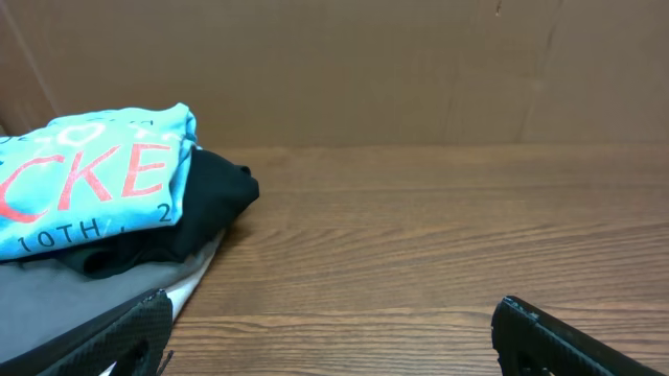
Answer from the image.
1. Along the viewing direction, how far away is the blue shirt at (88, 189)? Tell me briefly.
0.26 m, roughly.
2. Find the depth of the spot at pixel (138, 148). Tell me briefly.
It's 0.29 m away.
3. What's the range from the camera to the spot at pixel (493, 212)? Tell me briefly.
0.43 m from the camera.
